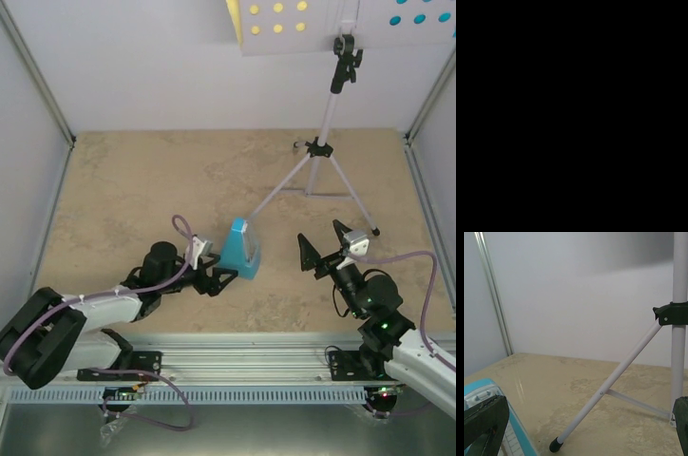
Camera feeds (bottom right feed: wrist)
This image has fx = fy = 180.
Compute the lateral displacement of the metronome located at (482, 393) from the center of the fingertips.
Left 12.0 centimetres
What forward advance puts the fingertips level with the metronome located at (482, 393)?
8.2 centimetres
